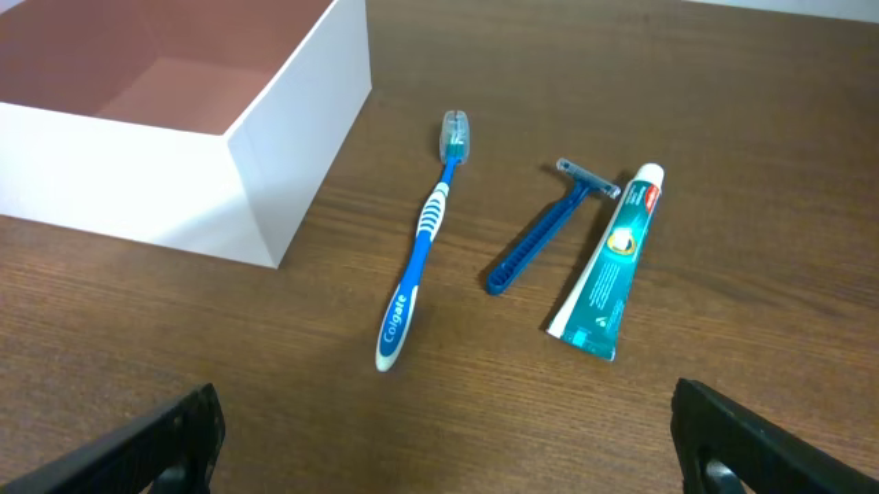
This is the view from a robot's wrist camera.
Operator: Tapping the toothpaste tube on its left edge sends it which way, toward the centre or away from the centre of the image?
Robot: Away from the centre
Operator: Would a sideways shift to the camera's right take the gripper toward or away from the toothpaste tube?
Robot: Toward
Operator: With pixel x increasing to the right, is the image centre's x minus the box at pixel [181, 102]'s x-coordinate negative or positive?
Robot: Positive
